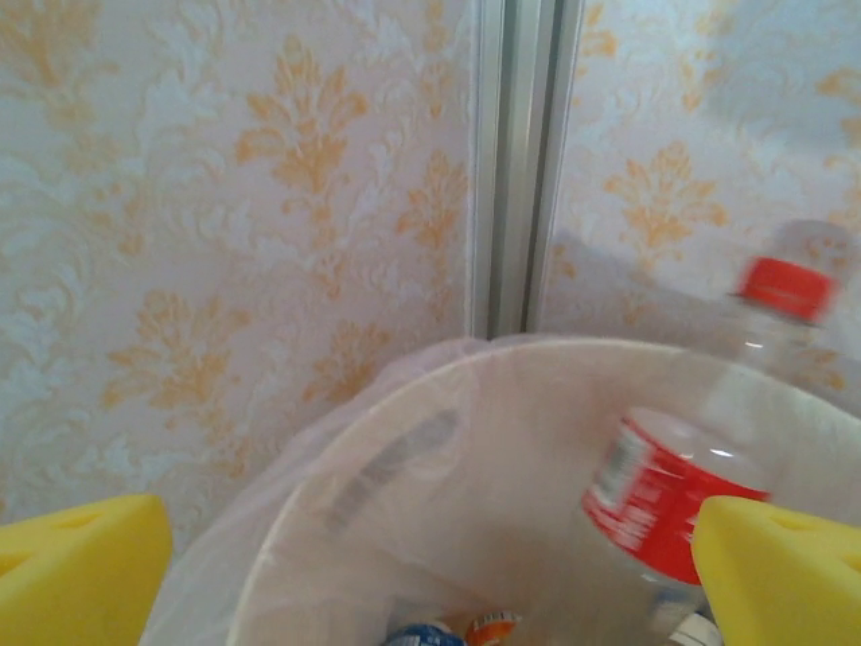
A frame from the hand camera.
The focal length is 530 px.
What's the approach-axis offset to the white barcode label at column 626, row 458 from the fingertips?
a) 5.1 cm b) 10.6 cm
b)
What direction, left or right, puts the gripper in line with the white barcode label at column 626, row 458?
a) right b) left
a)
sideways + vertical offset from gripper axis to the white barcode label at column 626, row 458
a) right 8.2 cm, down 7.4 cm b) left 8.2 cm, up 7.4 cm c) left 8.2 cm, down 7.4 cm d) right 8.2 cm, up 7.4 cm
a)
